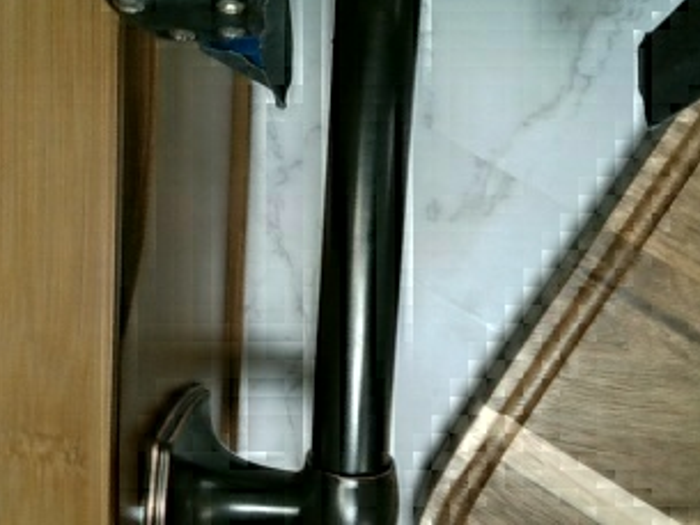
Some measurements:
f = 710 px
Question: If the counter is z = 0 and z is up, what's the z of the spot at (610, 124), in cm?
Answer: Its height is 0.0 centimeters.

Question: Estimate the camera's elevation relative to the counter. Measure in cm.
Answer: It's 26.0 centimeters up.

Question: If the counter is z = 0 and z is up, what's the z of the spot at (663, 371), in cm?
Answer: It's 1.5 centimeters up.

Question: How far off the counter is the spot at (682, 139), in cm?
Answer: It's 1.7 centimeters up.

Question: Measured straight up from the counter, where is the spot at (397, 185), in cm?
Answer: Its height is 7.8 centimeters.

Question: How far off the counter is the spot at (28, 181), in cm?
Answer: It's 12.6 centimeters up.

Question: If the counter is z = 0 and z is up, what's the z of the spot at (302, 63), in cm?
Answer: It's 0.0 centimeters up.

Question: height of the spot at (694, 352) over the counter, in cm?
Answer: It's 1.5 centimeters up.

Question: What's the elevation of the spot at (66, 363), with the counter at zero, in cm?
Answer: Its height is 12.6 centimeters.

